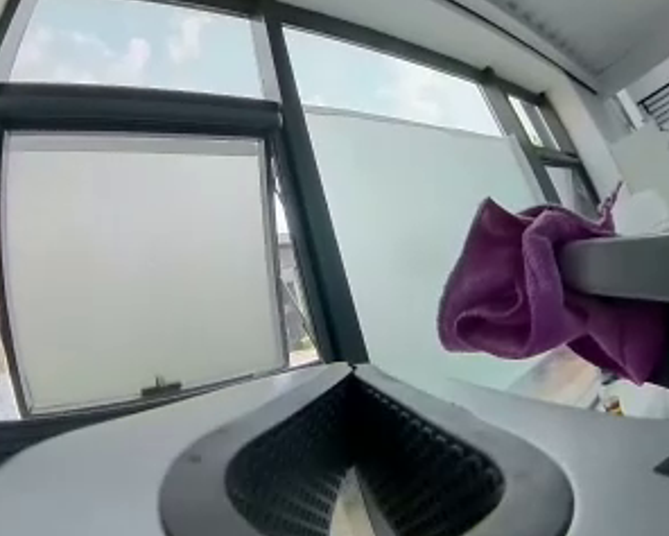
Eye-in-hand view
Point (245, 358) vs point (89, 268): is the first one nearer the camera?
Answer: Nope
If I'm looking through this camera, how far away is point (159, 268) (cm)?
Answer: Approx. 90.0 centimetres
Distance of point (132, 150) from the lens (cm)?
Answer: Approx. 85.2 centimetres
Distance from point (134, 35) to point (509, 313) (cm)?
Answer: Approx. 131.4 centimetres
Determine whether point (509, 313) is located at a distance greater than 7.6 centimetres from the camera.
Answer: Yep
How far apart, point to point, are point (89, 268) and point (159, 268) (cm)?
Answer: Approx. 18.7 centimetres
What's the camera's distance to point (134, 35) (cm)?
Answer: Approx. 88.4 centimetres
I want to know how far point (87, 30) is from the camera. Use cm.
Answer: Approx. 80.3 centimetres
